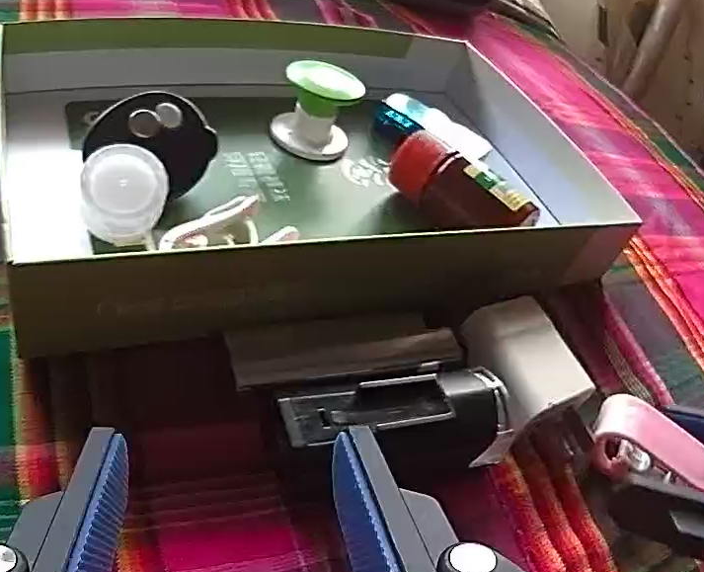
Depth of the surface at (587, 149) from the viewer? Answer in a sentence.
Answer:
It's 0.368 metres away.
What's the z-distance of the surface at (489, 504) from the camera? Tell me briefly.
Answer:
Roughly 0.165 metres from the viewpoint.
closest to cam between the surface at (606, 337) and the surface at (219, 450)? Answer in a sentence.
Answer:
It's the surface at (219, 450).
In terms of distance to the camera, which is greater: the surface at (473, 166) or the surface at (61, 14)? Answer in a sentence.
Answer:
That's the surface at (61, 14).
